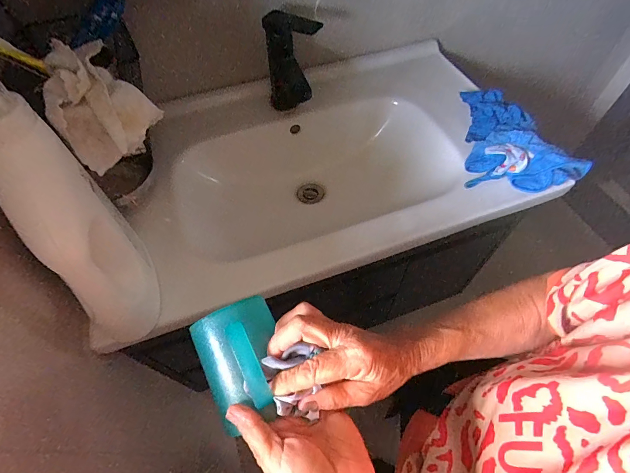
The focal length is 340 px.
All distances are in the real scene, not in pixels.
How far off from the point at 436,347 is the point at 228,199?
0.496 metres

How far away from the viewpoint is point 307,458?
0.235m

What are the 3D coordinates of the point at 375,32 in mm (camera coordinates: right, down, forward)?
(156, -525, 870)

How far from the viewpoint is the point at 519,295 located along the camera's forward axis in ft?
1.125

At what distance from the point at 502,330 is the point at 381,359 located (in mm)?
143

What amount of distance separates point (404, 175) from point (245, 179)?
0.344m

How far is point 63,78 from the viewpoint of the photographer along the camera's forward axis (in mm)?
395

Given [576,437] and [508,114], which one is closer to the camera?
[576,437]

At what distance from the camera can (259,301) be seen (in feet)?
1.091

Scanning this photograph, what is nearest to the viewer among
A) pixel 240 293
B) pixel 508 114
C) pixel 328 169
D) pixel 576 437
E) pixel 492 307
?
pixel 576 437

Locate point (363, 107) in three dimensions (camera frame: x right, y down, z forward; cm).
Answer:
(10.4, -27.5, 72.1)

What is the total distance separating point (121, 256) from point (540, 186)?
63.9 centimetres

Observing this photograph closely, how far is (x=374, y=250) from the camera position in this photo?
1.735 ft

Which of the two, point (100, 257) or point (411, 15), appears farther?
point (411, 15)

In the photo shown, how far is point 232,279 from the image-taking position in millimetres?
512

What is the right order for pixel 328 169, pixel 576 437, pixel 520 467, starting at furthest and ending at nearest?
1. pixel 328 169
2. pixel 520 467
3. pixel 576 437

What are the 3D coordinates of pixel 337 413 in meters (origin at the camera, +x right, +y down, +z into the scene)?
(0.018, 0.144, 0.275)

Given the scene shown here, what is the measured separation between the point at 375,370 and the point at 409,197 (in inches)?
20.98

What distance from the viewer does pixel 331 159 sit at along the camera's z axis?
76.0 centimetres

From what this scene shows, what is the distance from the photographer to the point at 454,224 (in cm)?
53.8

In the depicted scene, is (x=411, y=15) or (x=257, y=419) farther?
(x=411, y=15)

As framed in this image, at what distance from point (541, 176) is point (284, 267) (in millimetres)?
452

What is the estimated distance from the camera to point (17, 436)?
380mm
